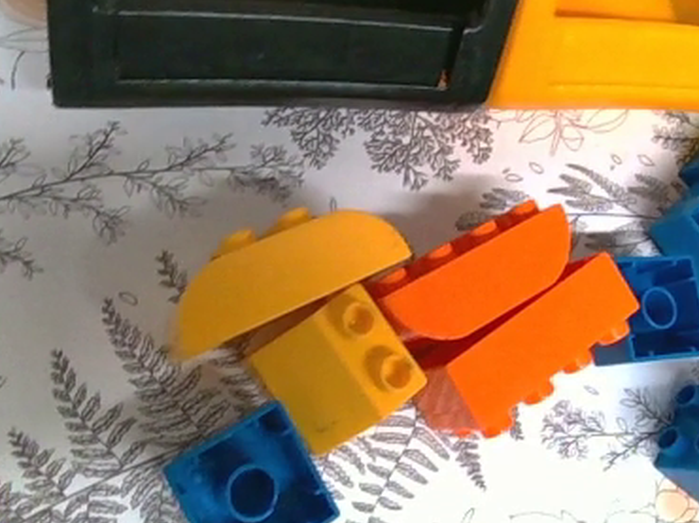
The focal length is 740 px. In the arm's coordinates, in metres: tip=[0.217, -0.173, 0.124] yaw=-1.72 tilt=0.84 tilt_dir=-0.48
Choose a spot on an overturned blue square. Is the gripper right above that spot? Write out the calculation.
Overturned blue square: pixel (250, 493)
Where the gripper would land: (221, 456)
Offset right in the image ~ 0.006 m
Offset up in the image ~ -0.008 m
Image right, in the arm's axes = (cos(yaw), sin(yaw)) = (cos(-1.72), sin(-1.72)) = (-0.149, -0.989)
Image up, in the arm's axes = (-sin(yaw), cos(yaw)) = (0.989, -0.149)
Move = offset right * image right + offset up * image up = 0.006 * (-0.149, -0.989) + (-0.008) * (0.989, -0.149) = (-0.009, -0.005) m
New position = tip + move = (0.217, -0.173) + (-0.009, -0.005) = (0.208, -0.178) m
Length of the move = sqrt((-0.009)**2 + (-0.005)**2) = 0.010 m
Lined up (within 0.02 m)? 0.010 < 0.02, so yes
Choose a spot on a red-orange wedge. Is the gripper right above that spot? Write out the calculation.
Red-orange wedge: pixel (478, 276)
Where the gripper would land: (221, 456)
Offset right in the image ~ 0.064 m
Offset up in the image ~ 0.045 m
Image right, in the arm's axes = (cos(yaw), sin(yaw)) = (cos(-1.72), sin(-1.72)) = (-0.149, -0.989)
Image up, in the arm's axes = (-sin(yaw), cos(yaw)) = (0.989, -0.149)
Move = offset right * image right + offset up * image up = 0.064 * (-0.149, -0.989) + 0.045 * (0.989, -0.149) = (0.035, -0.070) m
New position = tip + move = (0.217, -0.173) + (0.035, -0.070) = (0.252, -0.243) m
Length of the move = sqrt(0.035**2 + (-0.070)**2) = 0.078 m
Lined up (within 0.02 m)? 0.078 >= 0.02, so no
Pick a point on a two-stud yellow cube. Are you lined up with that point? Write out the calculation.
Two-stud yellow cube: pixel (344, 372)
Where the gripper would land: (221, 456)
Offset right in the image ~ 0.027 m
Offset up in the image ~ 0.019 m
Image right, in the arm's axes = (cos(yaw), sin(yaw)) = (cos(-1.72), sin(-1.72)) = (-0.149, -0.989)
Image up, in the arm's axes = (-sin(yaw), cos(yaw)) = (0.989, -0.149)
Move = offset right * image right + offset up * image up = 0.027 * (-0.149, -0.989) + 0.019 * (0.989, -0.149) = (0.015, -0.030) m
New position = tip + move = (0.217, -0.173) + (0.015, -0.030) = (0.232, -0.203) m
Length of the move = sqrt(0.015**2 + (-0.030)**2) = 0.034 m
Lined up (within 0.02 m)? 0.034 >= 0.02, so no
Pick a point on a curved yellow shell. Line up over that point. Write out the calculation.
Curved yellow shell: pixel (278, 276)
Where the gripper would land: (221, 456)
Offset right in the image ~ 0.009 m
Offset up in the image ~ 0.042 m
Image right, in the arm's axes = (cos(yaw), sin(yaw)) = (cos(-1.72), sin(-1.72)) = (-0.149, -0.989)
Image up, in the arm's axes = (-sin(yaw), cos(yaw)) = (0.989, -0.149)
Move = offset right * image right + offset up * image up = 0.009 * (-0.149, -0.989) + 0.042 * (0.989, -0.149) = (0.040, -0.015) m
New position = tip + move = (0.217, -0.173) + (0.040, -0.015) = (0.257, -0.188) m
Length of the move = sqrt(0.040**2 + (-0.015)**2) = 0.043 m
Lined up already (within 0.02 m)? 0.043 >= 0.02, so no
